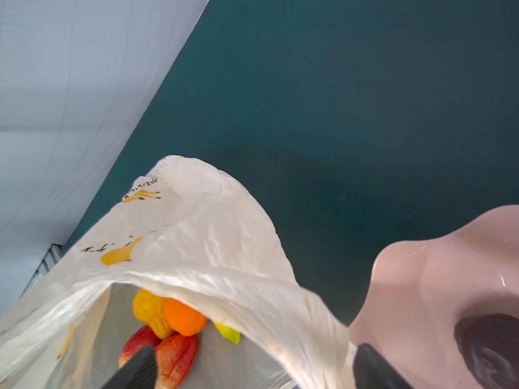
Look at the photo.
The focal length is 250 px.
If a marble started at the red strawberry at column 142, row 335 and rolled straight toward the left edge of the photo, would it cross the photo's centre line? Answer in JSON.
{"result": "no"}
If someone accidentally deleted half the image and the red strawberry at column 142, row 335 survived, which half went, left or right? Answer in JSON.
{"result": "right"}
